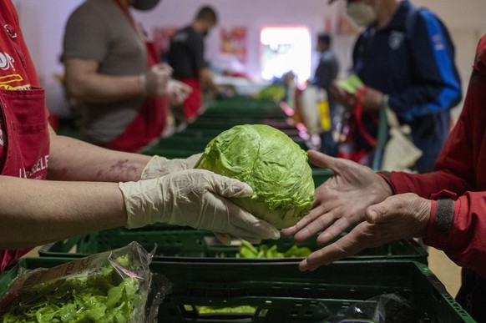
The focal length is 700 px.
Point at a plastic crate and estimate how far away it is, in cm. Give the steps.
Location: (209, 245)
Endpoints: (45, 245), (426, 252)
Size in the image = √((426 − 45)² + (252 − 245)²) = 381 px
True size ≈ 60.7 cm
Depth = focal length × true size ÷ size in the image = 700 × 60.7 ÷ 381 = 111.5 cm
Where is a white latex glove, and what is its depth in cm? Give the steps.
Location: (194, 204)
Endpoints: (122, 191), (279, 233)
Size in the image = √((279 − 122)² + (233 − 191)²) = 163 px
True size ≈ 20.1 cm
Depth = focal length × true size ÷ size in the image = 700 × 20.1 ÷ 163 = 86.3 cm
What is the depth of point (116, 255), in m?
0.871
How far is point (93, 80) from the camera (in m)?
1.504
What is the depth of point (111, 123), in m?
1.614
